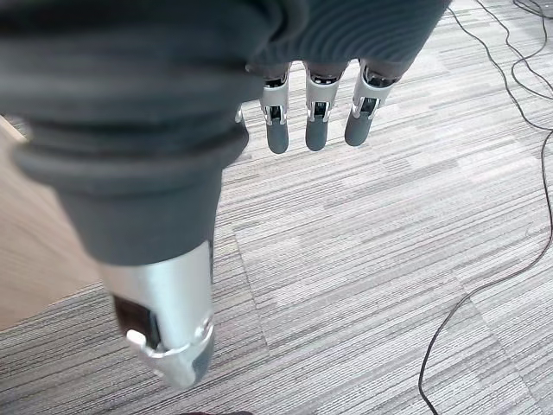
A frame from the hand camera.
Please determine whether the surface at (79, 105) is closer to the camera than the surface at (127, 329). Answer in JSON.
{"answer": true}
How far does the surface at (384, 131) lie from the point of view of this shot in centimeters? Answer in JSON.
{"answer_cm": 69.8}
Is the surface at (381, 315) set back farther from the camera than the surface at (418, 207)? Answer in JSON.
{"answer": false}
What's the camera depth reading for the surface at (171, 248) in centimeters? Answer in JSON.
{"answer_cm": 6.6}
